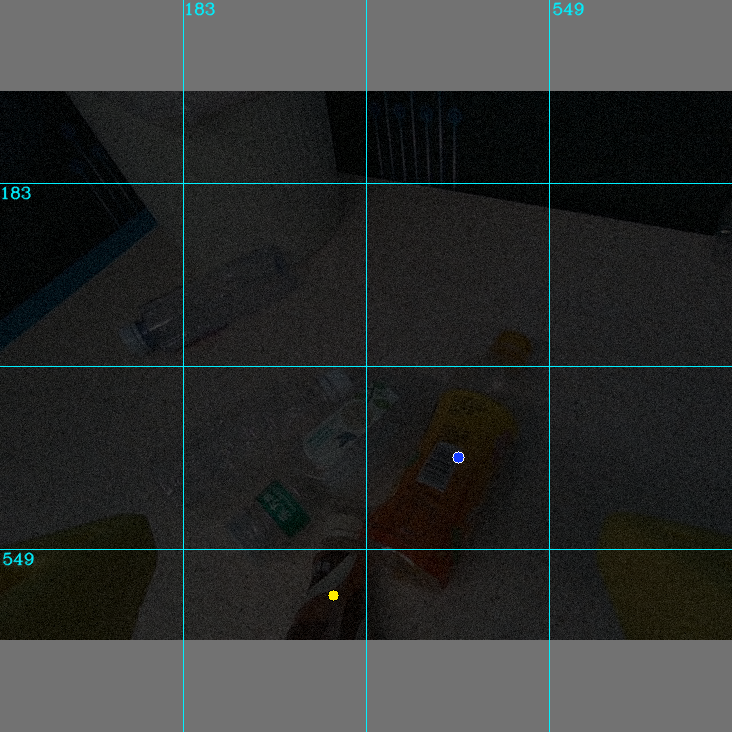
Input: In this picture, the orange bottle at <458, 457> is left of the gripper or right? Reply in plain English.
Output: Should be right.
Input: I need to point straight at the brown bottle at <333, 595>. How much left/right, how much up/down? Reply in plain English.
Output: The offset is 0.9 inches left and 6.5 inches down.
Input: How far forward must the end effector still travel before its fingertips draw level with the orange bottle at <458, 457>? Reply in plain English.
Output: 6.5 inches along the approach axis.
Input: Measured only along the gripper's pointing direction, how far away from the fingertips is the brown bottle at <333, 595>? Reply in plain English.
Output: The brown bottle at <333, 595> is 4.4 inches ahead.
